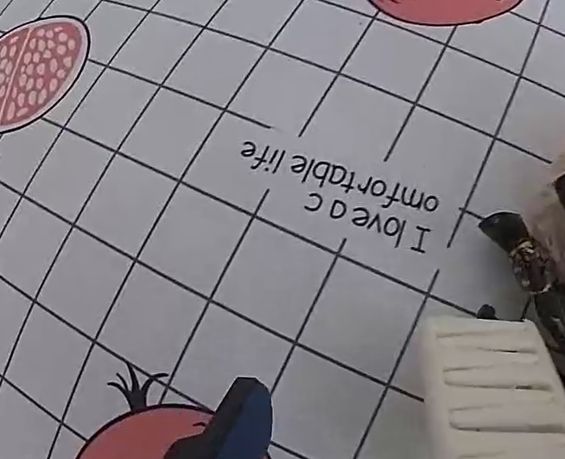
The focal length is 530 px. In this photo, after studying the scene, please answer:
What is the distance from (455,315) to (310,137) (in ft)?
0.242

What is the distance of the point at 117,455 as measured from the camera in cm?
14.9

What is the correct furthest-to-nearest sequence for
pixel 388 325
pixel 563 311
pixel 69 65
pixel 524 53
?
pixel 69 65
pixel 524 53
pixel 388 325
pixel 563 311

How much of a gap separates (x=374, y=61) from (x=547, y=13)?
0.075m

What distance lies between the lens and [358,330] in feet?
0.493

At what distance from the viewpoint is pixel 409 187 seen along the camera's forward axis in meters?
0.162

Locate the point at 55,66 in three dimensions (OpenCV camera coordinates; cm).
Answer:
(-9.9, -6.7, 20.3)

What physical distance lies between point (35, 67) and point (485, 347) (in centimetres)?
20.5

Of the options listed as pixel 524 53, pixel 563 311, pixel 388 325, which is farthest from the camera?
pixel 524 53

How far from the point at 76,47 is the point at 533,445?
0.215 metres

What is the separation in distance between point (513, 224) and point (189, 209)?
10.0 centimetres

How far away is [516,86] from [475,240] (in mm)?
62

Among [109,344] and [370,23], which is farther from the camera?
[370,23]

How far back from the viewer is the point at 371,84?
0.177 meters

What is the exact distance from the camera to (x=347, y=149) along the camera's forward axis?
170 millimetres

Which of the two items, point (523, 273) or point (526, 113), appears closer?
point (523, 273)

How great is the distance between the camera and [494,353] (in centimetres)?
11.2

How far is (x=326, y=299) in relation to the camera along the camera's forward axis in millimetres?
155

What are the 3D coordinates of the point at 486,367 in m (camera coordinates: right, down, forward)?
(0.044, 0.031, 0.108)

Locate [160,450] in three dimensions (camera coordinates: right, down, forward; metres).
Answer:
(-0.040, 0.065, 0.148)

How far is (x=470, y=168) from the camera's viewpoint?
0.530 ft

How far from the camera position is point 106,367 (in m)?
0.158

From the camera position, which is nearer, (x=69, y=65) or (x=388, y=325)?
(x=388, y=325)
